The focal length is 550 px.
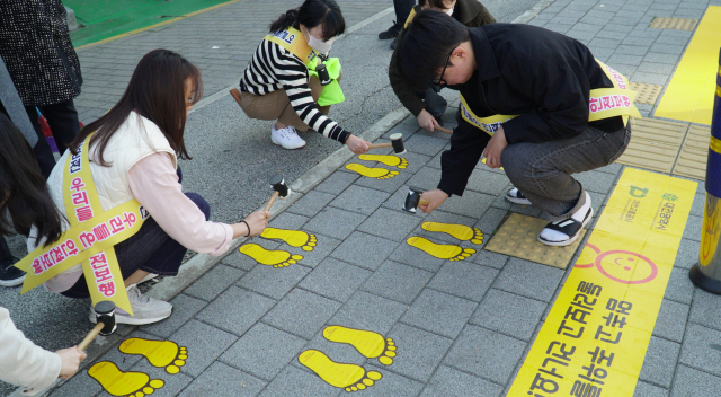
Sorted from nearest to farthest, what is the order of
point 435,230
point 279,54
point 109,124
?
point 109,124 < point 435,230 < point 279,54

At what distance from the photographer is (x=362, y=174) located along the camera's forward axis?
3.52 m

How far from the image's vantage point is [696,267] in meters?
2.43

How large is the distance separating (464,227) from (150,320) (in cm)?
161

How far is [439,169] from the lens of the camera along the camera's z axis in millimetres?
3471

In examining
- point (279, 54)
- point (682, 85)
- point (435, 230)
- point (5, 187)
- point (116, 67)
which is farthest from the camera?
point (116, 67)

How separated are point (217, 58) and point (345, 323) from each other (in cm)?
450

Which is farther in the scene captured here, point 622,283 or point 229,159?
point 229,159

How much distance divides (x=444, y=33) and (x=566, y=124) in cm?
65

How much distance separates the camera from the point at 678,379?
6.48ft

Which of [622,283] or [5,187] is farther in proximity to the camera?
[622,283]

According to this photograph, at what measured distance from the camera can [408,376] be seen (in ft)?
6.83

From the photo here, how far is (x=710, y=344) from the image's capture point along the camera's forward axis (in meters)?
2.11

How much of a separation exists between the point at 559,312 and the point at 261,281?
4.43ft

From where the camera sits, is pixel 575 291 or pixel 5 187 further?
pixel 575 291

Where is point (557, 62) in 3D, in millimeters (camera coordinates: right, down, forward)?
(794, -548, 2240)

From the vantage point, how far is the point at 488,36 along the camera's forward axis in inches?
94.0

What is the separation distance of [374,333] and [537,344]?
0.65 m

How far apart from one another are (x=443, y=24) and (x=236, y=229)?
121cm

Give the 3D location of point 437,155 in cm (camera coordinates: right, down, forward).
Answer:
(51, -29, 367)

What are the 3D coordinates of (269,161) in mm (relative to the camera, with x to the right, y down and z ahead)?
(-622, -251, 3805)

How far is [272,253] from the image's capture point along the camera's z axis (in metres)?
2.86

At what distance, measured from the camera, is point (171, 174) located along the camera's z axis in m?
2.12
